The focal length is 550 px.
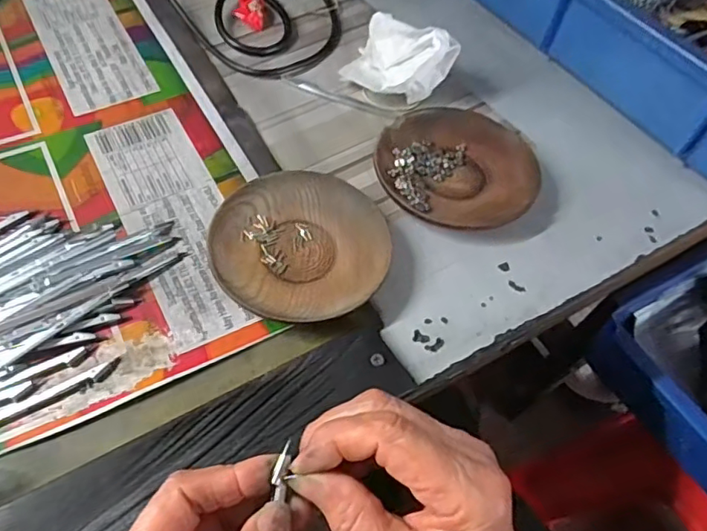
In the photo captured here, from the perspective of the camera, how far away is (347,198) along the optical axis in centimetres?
38.3

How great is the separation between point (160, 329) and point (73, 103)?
0.22 metres

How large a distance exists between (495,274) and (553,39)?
0.828ft

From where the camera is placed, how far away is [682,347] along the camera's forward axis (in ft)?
1.81

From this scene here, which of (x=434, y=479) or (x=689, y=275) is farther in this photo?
(x=689, y=275)

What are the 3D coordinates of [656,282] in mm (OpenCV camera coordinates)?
(263, 16, 522)

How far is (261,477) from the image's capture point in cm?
21.9

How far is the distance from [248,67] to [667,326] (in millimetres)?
456

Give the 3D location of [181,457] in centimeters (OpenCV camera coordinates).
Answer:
(-9.1, 10.0, 27.7)

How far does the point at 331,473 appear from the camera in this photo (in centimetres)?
21.7

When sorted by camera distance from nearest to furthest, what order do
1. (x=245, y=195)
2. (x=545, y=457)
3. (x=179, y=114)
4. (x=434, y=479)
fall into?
(x=434, y=479)
(x=245, y=195)
(x=179, y=114)
(x=545, y=457)

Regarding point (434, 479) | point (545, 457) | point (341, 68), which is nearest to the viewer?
point (434, 479)

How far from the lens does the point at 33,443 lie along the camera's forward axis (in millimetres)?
276

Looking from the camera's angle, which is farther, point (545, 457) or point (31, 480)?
point (545, 457)

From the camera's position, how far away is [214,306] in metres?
0.34

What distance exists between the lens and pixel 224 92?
0.45 meters

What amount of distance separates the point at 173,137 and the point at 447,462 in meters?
0.32

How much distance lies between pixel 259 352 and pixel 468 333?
130mm

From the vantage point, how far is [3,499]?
254 mm

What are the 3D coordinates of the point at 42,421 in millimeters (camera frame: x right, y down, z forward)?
(-170, 85, 281)

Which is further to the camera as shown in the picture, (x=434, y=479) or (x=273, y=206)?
(x=273, y=206)

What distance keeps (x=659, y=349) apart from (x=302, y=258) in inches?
14.77

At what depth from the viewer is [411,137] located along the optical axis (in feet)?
1.41
